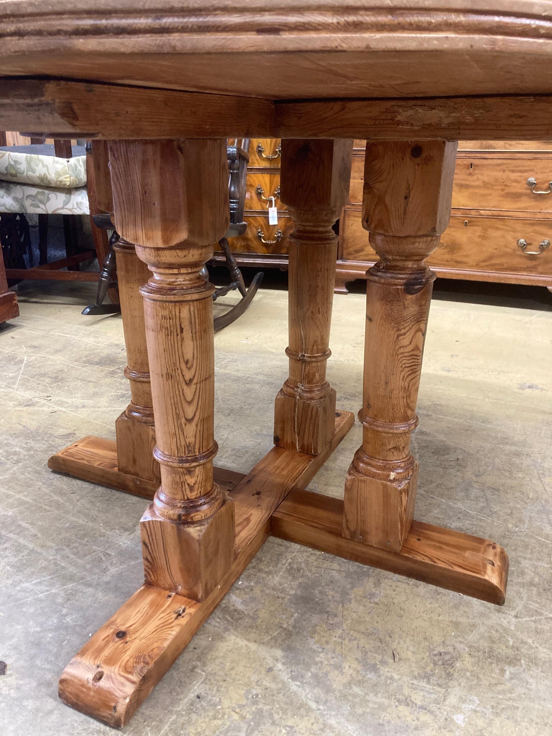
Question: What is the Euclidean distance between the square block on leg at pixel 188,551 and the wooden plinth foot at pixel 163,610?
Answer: 8.9 cm

